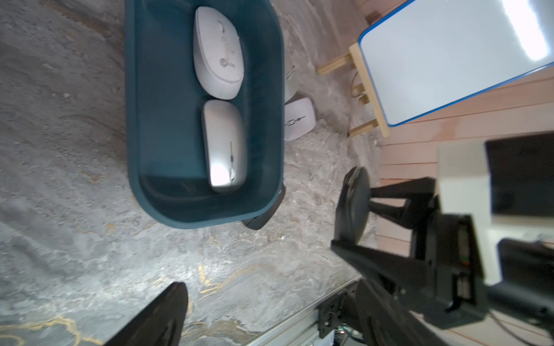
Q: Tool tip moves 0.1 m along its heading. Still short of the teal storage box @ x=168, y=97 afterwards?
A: Yep.
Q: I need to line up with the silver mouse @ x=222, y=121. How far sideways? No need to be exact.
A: The side offset from the fingertips to the silver mouse works out to 0.06 m to the left.
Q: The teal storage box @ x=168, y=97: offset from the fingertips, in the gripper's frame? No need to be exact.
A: Using the gripper's own axes, the move from the fingertips to the teal storage box @ x=168, y=97 is 0.11 m to the left, 0.06 m up and 0.17 m forward.
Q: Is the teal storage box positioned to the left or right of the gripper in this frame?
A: Relative to the end effector, the teal storage box falls on the left.
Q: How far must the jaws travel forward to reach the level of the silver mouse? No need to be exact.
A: Along the tool axis, the silver mouse sits beyond the tool tip by 0.18 m.
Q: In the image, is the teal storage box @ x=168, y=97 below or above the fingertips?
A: In the image, the teal storage box @ x=168, y=97 is above the fingertips.
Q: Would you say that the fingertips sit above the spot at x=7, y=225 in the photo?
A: Nope.
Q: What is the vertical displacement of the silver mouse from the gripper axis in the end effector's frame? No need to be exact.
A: In end-effector coordinates, the vertical delta from the gripper's pointing axis to the silver mouse is 0.04 m up.
